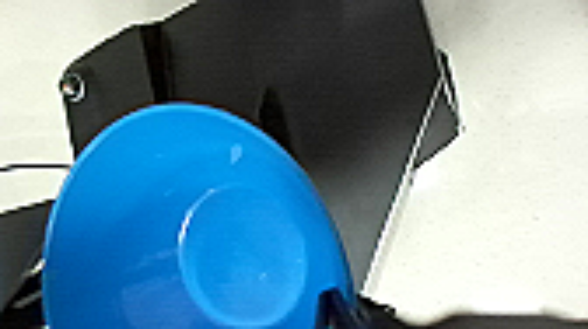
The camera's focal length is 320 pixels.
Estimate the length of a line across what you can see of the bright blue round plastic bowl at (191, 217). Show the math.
Actual span ≈ 12.8 cm
Opposite edges: (50, 217), (327, 217)
Span in pixels = 327 − 50 = 277 px
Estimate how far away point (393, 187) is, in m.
0.380
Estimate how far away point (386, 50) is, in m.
0.386
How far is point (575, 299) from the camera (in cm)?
61.3
